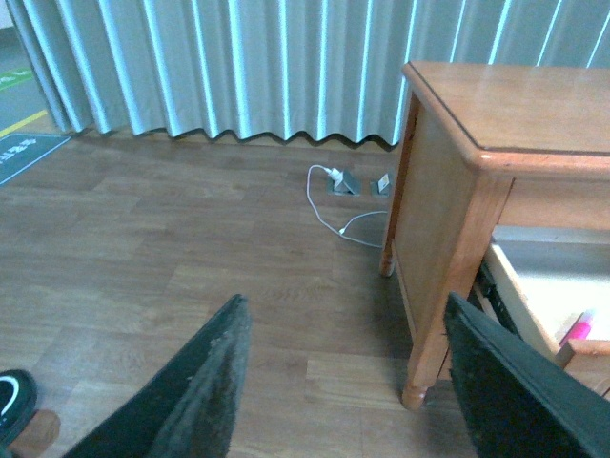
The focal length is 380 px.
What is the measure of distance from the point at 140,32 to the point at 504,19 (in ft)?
4.53

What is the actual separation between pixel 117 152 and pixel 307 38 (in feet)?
3.11

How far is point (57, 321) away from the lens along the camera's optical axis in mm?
873

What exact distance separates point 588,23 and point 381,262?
3.826ft

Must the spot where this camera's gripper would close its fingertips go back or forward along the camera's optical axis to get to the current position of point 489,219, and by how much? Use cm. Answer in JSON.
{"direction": "forward", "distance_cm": 31.9}

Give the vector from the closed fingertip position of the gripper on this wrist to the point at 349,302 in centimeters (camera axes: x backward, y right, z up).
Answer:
(-82.9, 10.0, -14.6)

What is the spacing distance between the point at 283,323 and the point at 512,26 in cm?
137.9

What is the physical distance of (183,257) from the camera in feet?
3.51

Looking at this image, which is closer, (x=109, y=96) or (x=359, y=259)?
(x=359, y=259)

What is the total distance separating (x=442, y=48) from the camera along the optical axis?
1.47 meters

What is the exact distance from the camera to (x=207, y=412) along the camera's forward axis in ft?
0.24

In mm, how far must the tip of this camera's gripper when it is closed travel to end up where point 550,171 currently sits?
370

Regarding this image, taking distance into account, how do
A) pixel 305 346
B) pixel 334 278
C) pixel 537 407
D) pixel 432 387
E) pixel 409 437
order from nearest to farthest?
pixel 537 407 < pixel 409 437 < pixel 432 387 < pixel 305 346 < pixel 334 278

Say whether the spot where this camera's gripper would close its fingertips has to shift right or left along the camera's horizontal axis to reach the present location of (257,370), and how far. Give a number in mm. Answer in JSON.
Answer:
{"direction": "left", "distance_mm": 104}

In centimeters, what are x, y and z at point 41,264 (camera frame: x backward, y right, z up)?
(-103.7, -72.4, -8.3)

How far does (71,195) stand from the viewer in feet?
4.45

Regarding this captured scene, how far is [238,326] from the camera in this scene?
0.09m

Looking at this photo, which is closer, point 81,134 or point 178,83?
point 178,83

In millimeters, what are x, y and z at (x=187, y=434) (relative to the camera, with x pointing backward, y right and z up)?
(-66, -21, -35)

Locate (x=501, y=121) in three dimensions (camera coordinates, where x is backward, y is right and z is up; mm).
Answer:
(-444, 232, 133)

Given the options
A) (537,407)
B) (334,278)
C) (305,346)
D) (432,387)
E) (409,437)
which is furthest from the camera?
(334,278)

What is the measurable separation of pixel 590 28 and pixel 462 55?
0.41 m

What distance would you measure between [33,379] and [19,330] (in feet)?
0.52

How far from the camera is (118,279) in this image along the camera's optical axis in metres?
0.99

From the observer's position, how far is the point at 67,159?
5.262ft

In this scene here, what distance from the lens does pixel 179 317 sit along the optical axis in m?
0.89
